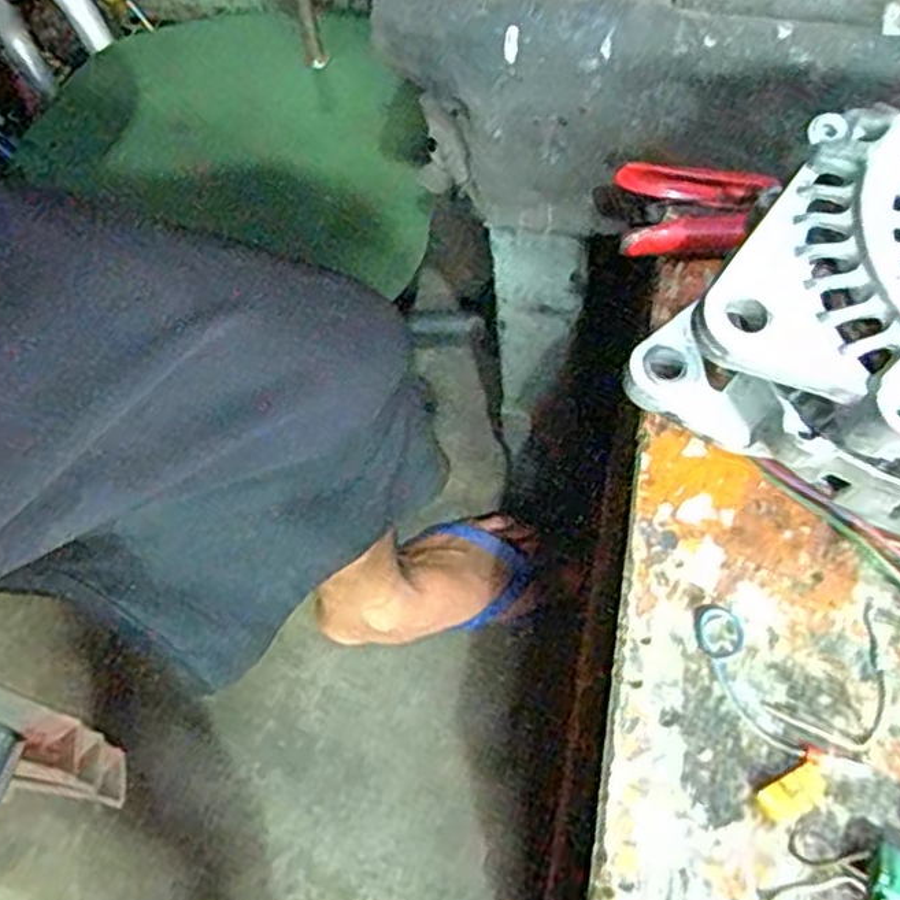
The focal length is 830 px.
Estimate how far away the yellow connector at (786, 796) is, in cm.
28.0
